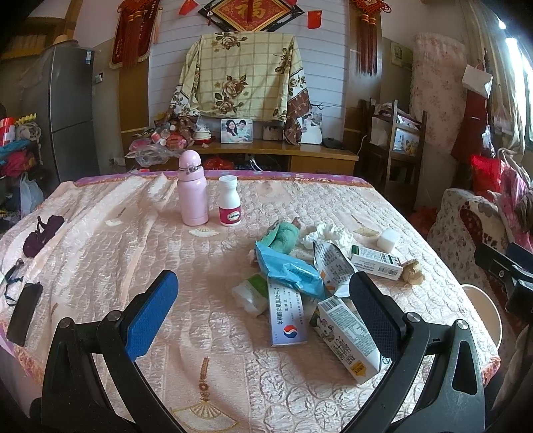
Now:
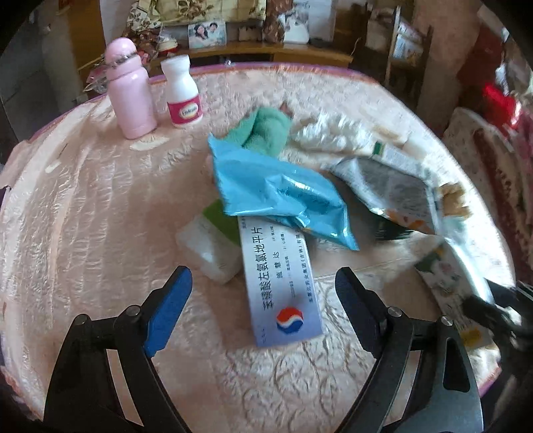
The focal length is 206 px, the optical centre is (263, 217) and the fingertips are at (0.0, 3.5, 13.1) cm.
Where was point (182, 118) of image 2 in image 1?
[228, 220]
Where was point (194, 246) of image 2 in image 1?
[242, 294]
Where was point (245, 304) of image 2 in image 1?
[267, 327]
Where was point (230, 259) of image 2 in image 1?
[261, 304]
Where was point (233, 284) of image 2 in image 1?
[260, 318]
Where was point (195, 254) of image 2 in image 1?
[243, 298]
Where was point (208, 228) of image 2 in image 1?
[250, 288]
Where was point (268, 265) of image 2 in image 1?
[281, 305]
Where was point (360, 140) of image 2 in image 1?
[343, 242]
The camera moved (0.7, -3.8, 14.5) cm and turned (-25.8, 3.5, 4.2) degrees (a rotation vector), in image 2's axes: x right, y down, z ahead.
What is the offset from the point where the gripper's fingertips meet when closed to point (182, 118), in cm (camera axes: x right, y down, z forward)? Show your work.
In image 1: (228, 220)
Lens distortion: too large to triangulate
Estimated depth: about 25.4 cm
Right of the camera: about -11.7 cm
Down from the camera: about -14.3 cm
Offset = (right, down, depth) - fingertips = (-11.7, -14.3, 25.4) - (0.0, 3.5, 13.1) = (-11.7, -17.8, 12.3) cm
If I closed now, would that point be between the fingertips? no
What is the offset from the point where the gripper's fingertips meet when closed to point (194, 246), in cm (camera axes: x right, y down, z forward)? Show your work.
In image 1: (242, 294)
Lens distortion: too large to triangulate
Estimated depth: about 14.1 cm
Right of the camera: about -4.9 cm
Down from the camera: about 2.0 cm
Offset = (right, down, depth) - fingertips = (-4.9, 2.0, 14.1) - (0.0, 3.5, 13.1) = (-4.9, -1.5, 1.0) cm
If I closed now, would that point be between the fingertips? maybe
